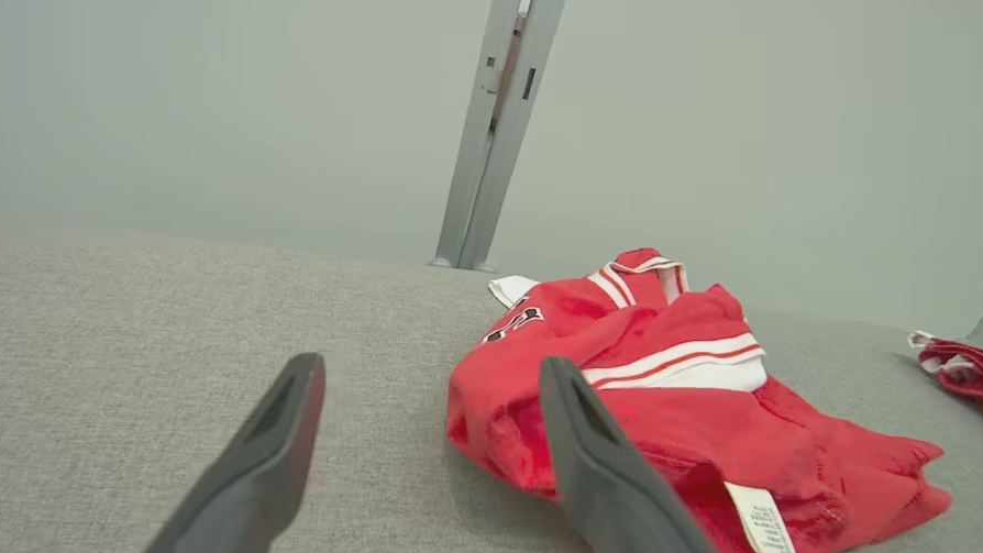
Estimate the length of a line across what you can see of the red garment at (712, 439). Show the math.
Actual size ~ 21.9 cm
Edge pixels: (499, 321), (888, 537)
Size in pixels = sqrt((888 - 499)**2 + (537 - 321)**2) = 445 px
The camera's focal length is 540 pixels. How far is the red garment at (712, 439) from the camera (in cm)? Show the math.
Distance = focal length * actual size / size in pixels = 540 * 21.9 / 445 = 26.6 cm
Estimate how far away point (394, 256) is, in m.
0.744
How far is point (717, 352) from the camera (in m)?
0.289
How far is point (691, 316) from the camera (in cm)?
29.9
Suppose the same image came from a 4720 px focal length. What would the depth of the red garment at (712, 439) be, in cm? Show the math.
Distance = focal length * actual size / size in pixels = 4720 * 21.9 / 445 = 232.3 cm
